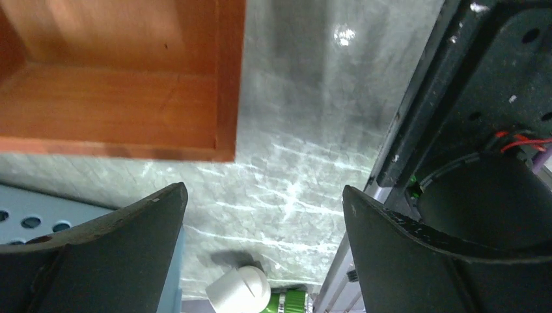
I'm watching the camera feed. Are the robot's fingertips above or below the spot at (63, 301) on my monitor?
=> above
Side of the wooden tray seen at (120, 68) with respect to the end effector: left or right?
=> left
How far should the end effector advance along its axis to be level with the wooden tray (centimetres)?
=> 2.5
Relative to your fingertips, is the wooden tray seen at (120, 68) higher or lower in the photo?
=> higher
